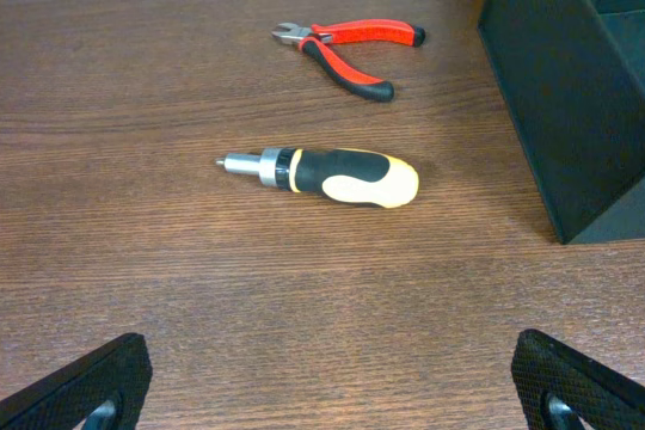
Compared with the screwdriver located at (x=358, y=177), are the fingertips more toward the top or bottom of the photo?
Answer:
bottom
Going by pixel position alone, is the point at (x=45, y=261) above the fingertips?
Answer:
yes
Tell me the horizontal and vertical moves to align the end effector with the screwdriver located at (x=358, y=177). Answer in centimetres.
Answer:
right: 1.3, up: 0.3
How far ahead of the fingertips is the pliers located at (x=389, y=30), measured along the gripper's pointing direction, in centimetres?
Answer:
23.8
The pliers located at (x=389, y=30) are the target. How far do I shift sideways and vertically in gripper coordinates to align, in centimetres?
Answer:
right: 4.0, up: 7.0
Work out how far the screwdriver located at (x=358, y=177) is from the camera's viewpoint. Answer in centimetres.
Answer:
19.7
